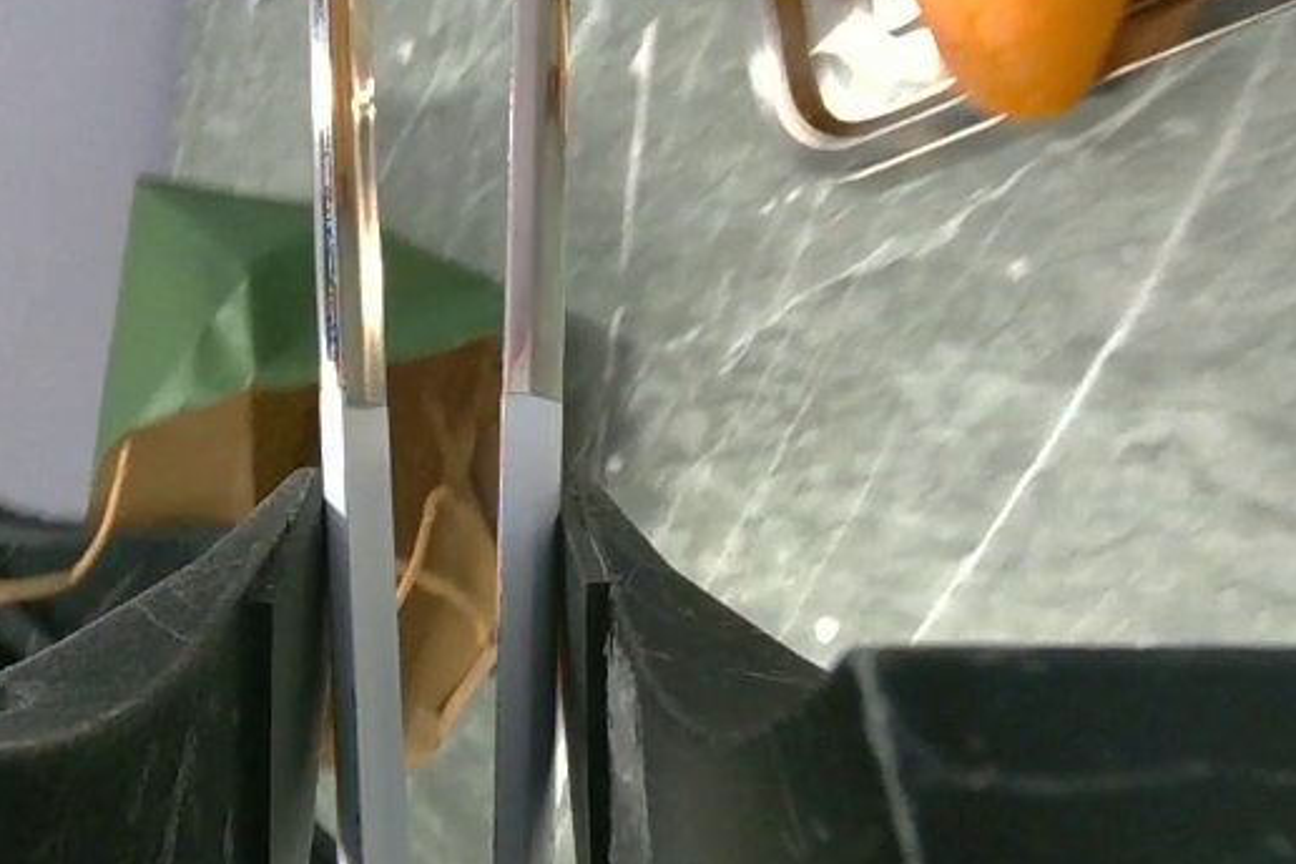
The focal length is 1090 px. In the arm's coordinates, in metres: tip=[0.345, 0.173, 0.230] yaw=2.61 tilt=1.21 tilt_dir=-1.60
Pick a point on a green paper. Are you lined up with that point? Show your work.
Green paper: at (214, 305)
Where the gripper would land if it went straight down: (1144, 481)
Offset right in the image ≈ -0.311 m
Offset up in the image ≈ 0.071 m
Image right, in the arm's axes = (cos(yaw), sin(yaw)) = (cos(2.61), sin(2.61)) = (-0.862, 0.507)
Image up, in the arm's axes = (-sin(yaw), cos(yaw)) = (-0.507, -0.862)
Move = offset right * image right + offset up * image up = -0.311 * (-0.862, 0.507) + 0.071 * (-0.507, -0.862) = (0.232, -0.219) m
Target = tip + move = (0.345, 0.173) + (0.232, -0.219) = (0.577, -0.046) m
Length of the move = sqrt(0.232^2 + (-0.219)^2) = 0.319 m
Lined up (within 0.02 m)? 0.319 >= 0.02, so no
